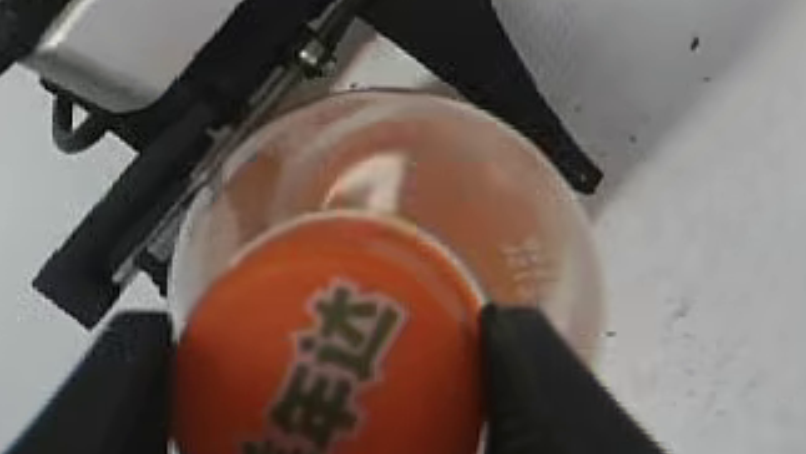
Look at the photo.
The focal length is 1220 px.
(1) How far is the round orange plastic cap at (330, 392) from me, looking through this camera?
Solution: 104 mm.
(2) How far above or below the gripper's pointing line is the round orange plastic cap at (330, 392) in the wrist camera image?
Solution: Up by 12 mm.
